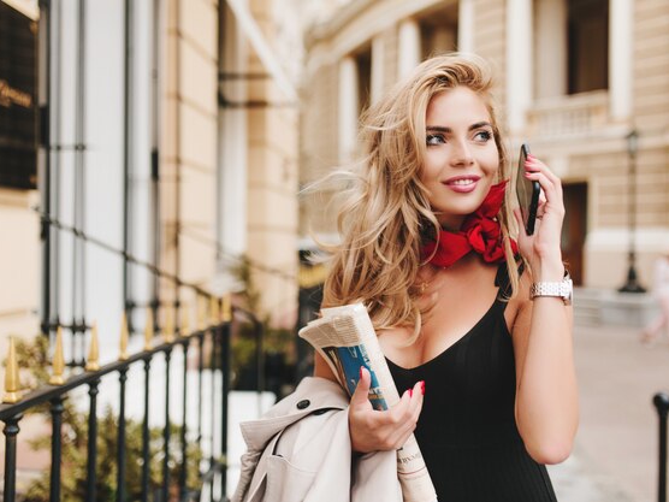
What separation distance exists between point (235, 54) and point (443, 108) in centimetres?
808

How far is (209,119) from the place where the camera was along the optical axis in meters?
6.69

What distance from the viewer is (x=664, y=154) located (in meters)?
16.0

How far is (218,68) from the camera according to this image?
932 centimetres

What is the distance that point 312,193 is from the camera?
2.42 meters

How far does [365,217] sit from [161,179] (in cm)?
434

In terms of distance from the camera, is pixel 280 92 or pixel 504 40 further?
pixel 504 40

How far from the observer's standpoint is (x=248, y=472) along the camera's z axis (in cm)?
157

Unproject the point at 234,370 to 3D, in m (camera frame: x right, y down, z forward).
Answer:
(-0.89, 1.06, 5.60)

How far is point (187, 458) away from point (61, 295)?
2457 mm

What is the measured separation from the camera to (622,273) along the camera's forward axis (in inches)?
637

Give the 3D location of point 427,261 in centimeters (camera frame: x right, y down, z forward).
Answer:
(27, 3, 180)

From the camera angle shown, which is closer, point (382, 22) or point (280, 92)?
point (280, 92)

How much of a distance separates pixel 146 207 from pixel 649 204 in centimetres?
1453

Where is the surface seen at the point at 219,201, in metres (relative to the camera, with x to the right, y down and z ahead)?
(-1.70, -0.73, 9.33)

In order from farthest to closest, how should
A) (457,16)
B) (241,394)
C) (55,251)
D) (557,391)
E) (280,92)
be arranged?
(457,16)
(280,92)
(241,394)
(55,251)
(557,391)

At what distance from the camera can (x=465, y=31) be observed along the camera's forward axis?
66.0 feet

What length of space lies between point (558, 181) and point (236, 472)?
3.10 meters

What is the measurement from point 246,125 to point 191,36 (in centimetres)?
344

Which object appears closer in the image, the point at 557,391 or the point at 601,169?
the point at 557,391

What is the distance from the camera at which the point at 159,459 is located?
124 inches

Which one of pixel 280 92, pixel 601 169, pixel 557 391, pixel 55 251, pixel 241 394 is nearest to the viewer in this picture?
pixel 557 391

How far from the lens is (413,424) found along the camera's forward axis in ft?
4.71
